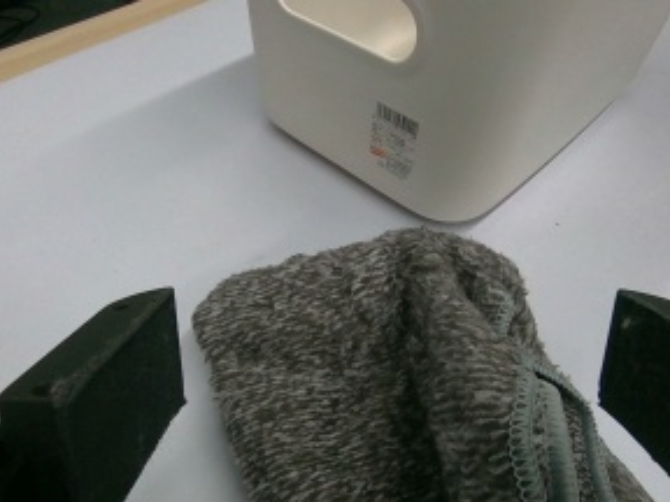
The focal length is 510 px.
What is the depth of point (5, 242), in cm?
26.1
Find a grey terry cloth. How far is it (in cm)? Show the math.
Pixel: (419, 449)
Endpoints: (241, 469), (556, 369)
Span in the image = √((556 − 241)² + (469 − 369)²) = 330 px
Real span ≈ 11.6 cm
Distance = focal length × real span ÷ span in the image = 510 × 11.6 ÷ 330 = 17.9 cm
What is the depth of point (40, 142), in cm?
31.4
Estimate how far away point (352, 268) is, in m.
0.191
